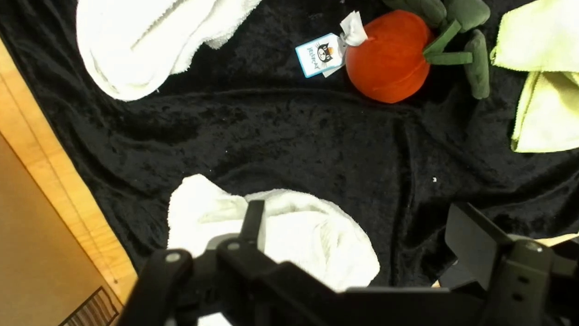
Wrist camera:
Input: Tell which is farther away: the point near (387, 58) or point (58, 123).
Output: Point (58, 123)
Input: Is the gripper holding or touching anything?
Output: It's over a white cloth, but contact isn't clear
Input: distance from camera to the white cloth near (320, 247), in inches? A rough figure will do. Spell it out.
Output: Thirteen inches
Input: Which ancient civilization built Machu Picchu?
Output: The Inca
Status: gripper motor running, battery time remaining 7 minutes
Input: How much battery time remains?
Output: 7 minutes
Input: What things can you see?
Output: I can see white cloths, a yellow-green cloth, a soft orange-red toy with green parts and a tag, black fabric, and parts of a black gripper.
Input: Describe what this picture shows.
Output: A black gripper is above a dark velvety fabric with several light cloths and a round orange-red soft toy with green parts lying on it.
